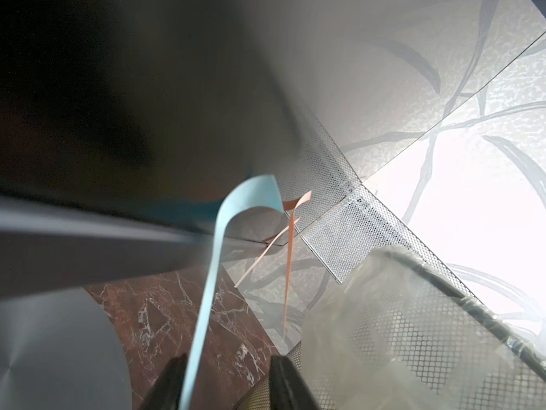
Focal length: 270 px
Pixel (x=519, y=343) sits 0.198 metres from the camera.
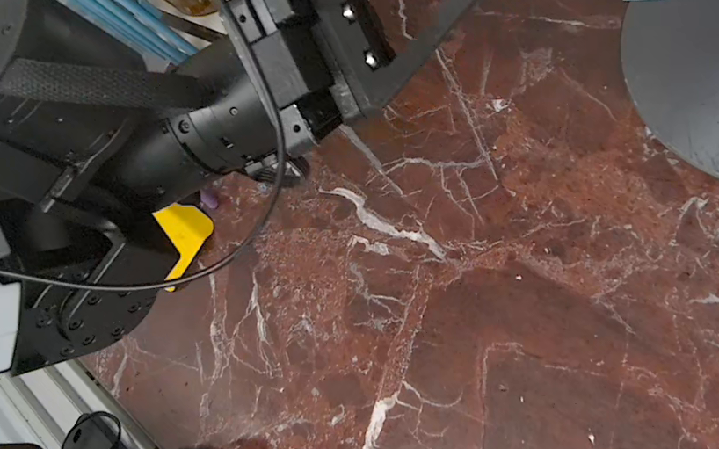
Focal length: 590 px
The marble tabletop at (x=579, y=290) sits 0.382 metres from the camera.
